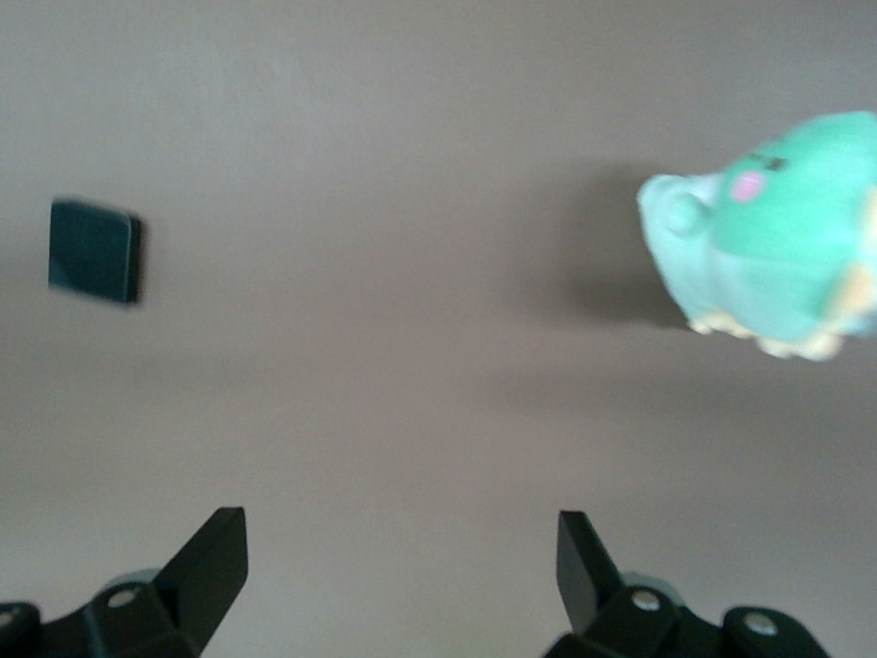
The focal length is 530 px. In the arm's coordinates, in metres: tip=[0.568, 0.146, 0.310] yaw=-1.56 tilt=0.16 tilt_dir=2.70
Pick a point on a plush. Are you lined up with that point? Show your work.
Plush: pixel (776, 232)
Spot straight below the gripper: (450, 307)
Offset right in the picture ≈ 0.184 m
Offset up in the picture ≈ 0.077 m
Picture right, in the arm's axes = (cos(yaw), sin(yaw)) = (cos(-1.56), sin(-1.56)) = (0.011, -1.000)
Picture up, in the arm's axes = (-sin(yaw), cos(yaw)) = (1.000, 0.011)
Move = offset right × picture right + offset up × picture up = 0.184 × (0.011, -1.000) + 0.077 × (1.000, 0.011) = (0.079, -0.183) m
Target = tip + move = (0.568, 0.146) + (0.079, -0.183) = (0.647, -0.037) m
Length of the move = √(0.079² + (-0.183)²) = 0.199 m
Lined up (within 0.02 m)? 0.199 ≥ 0.02, so no
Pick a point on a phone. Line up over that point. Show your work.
Phone: pixel (93, 251)
Spot straight below the gripper: (450, 307)
Offset right in the picture ≈ -0.308 m
Offset up in the picture ≈ 0.052 m
Picture right, in the arm's axes = (cos(yaw), sin(yaw)) = (cos(-1.56), sin(-1.56)) = (0.011, -1.000)
Picture up, in the arm's axes = (-sin(yaw), cos(yaw)) = (1.000, 0.011)
Move = offset right × picture right + offset up × picture up = -0.308 × (0.011, -1.000) + 0.052 × (1.000, 0.011) = (0.049, 0.309) m
Target = tip + move = (0.568, 0.146) + (0.049, 0.309) = (0.617, 0.455) m
Length of the move = √(0.049² + 0.309²) = 0.313 m
Already lined up (within 0.02 m)? 0.313 ≥ 0.02, so no
